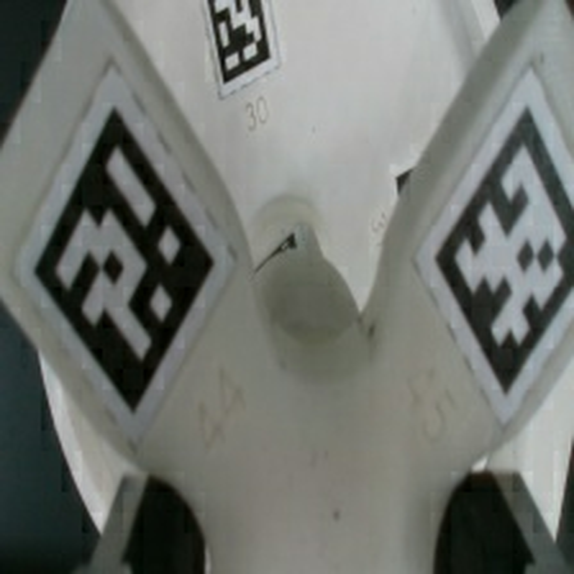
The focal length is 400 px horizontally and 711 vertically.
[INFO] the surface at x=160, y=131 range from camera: 0.06m.
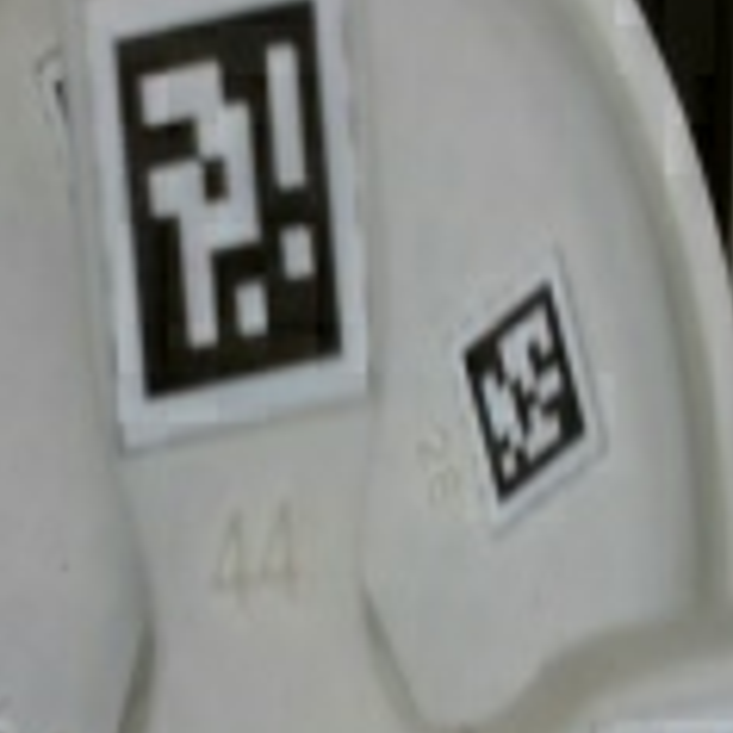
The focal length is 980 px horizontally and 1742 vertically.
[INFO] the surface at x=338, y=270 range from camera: 0.10m.
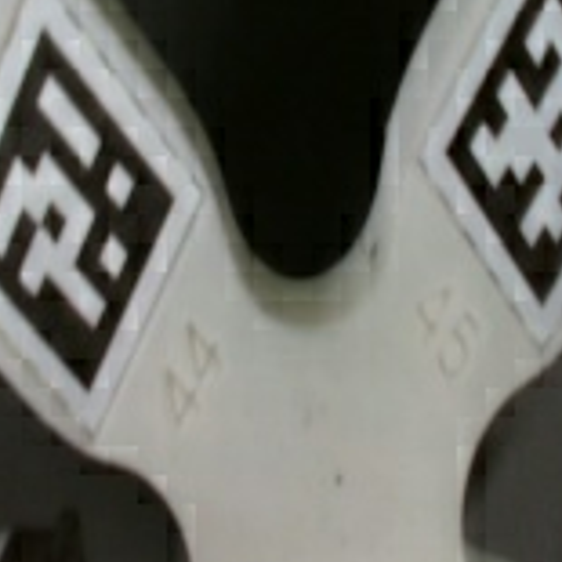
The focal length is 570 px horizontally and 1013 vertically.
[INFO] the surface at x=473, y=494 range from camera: 0.13m.
